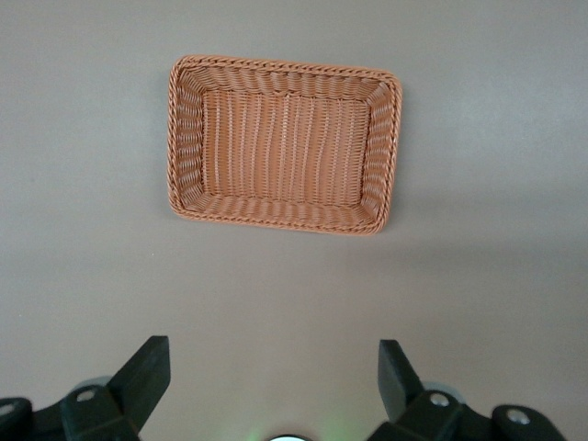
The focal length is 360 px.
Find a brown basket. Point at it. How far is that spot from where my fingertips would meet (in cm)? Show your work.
Where the fingertips would meet: pixel (274, 359), depth ≈ 16.4 cm
Brown basket: pixel (282, 144), depth ≈ 59.1 cm
Forward = object depth - fingertip depth = 59.1 - 16.4 = 42.7 cm
Right of the fingertips ≈ -1.3 cm
Down from the fingertips ≈ -19.4 cm
Total distance = sqrt(forward^2 + right^2 + down^2) = sqrt(42.7^2 + (-1.3)^2 + (-19.4)^2) = 46.9 cm
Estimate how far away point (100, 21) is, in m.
0.572
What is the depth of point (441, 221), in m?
0.606
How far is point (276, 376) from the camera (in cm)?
67.0
